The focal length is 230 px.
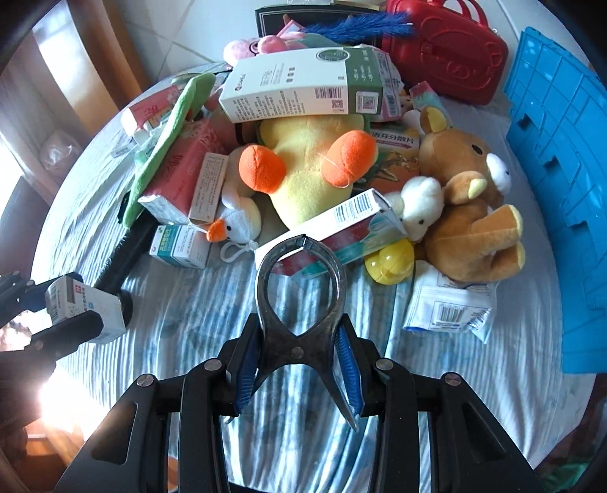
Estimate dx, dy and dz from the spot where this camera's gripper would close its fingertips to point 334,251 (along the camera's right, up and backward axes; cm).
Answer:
(2.5, 4.1, -4.6)

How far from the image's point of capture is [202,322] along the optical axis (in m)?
0.223

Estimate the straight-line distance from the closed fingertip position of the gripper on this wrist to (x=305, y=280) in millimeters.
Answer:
105

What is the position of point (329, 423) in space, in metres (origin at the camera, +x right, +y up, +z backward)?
(0.027, -0.154, -0.177)

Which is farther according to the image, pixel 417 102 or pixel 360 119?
pixel 417 102

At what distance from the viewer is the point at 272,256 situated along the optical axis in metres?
0.128

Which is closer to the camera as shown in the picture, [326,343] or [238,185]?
[326,343]

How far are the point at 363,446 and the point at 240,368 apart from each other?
180mm

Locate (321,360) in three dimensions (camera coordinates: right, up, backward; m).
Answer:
(0.010, -0.051, -0.109)

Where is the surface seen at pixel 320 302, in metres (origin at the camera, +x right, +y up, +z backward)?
(0.019, -0.044, -0.224)

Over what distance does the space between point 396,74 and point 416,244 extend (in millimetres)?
323

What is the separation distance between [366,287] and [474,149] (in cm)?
18.8

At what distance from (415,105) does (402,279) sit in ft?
0.974

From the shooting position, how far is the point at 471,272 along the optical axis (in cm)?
17.9

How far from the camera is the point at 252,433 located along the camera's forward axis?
6.94 inches

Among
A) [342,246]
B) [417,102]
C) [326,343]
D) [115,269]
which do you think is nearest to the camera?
[326,343]

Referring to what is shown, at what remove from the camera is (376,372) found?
0.073 m

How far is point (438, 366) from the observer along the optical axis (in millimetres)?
189

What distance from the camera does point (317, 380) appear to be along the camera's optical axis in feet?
0.641

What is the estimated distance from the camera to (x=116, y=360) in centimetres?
20.7

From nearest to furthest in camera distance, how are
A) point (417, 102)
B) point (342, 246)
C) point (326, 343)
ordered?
point (326, 343), point (342, 246), point (417, 102)

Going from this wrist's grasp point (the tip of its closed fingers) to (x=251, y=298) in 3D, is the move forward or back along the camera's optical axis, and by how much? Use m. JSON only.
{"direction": "forward", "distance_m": 0.097}

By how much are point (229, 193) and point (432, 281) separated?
21.9cm

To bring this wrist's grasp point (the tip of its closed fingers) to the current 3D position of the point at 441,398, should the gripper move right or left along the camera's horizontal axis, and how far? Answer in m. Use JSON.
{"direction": "right", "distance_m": 0.045}

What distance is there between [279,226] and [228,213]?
57 mm

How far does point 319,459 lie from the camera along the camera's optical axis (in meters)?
0.161
